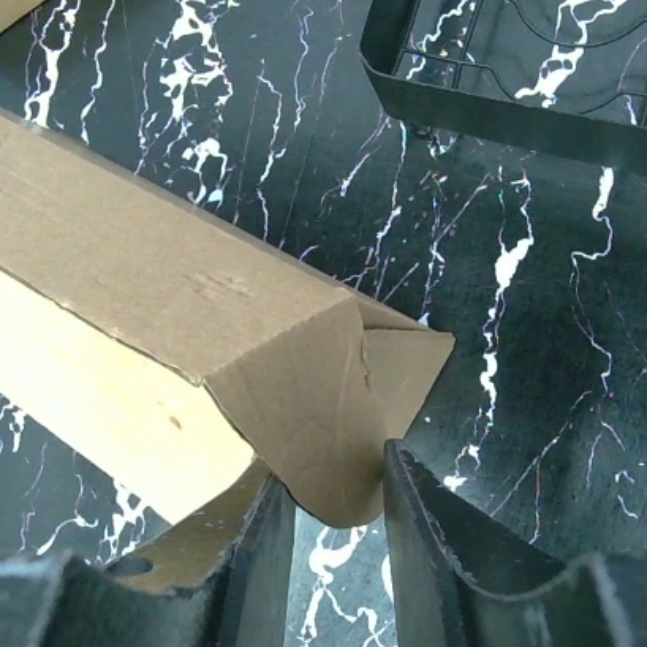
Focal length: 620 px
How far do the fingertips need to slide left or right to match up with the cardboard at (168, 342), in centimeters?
Left by 3.2 cm
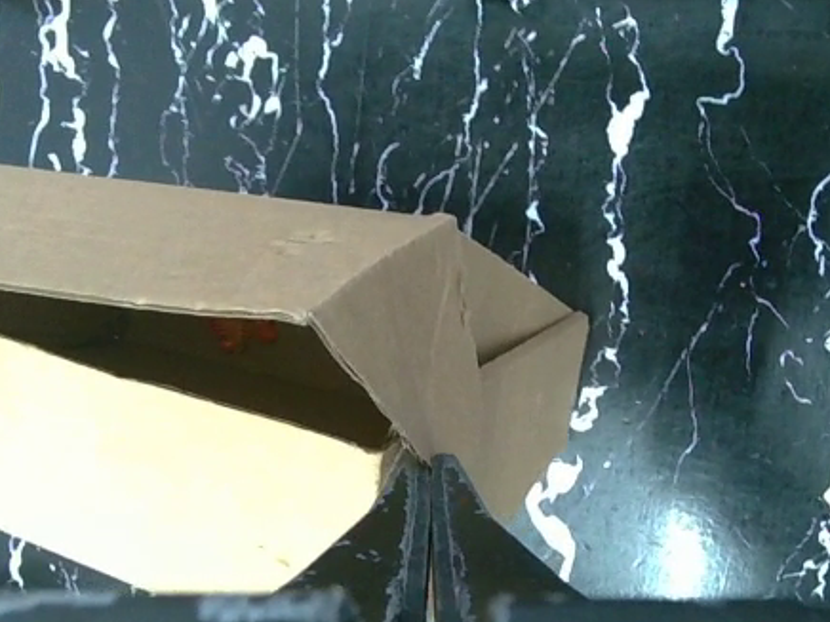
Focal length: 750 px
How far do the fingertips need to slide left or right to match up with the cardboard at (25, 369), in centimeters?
Left by 10.5 cm
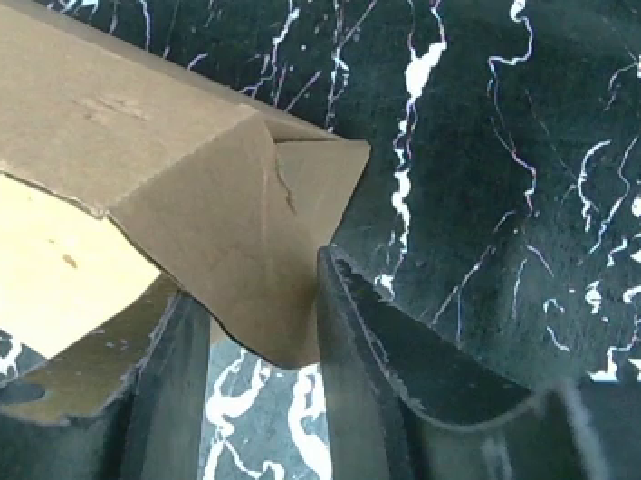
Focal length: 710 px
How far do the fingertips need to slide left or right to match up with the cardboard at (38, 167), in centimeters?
Left by 3.7 cm
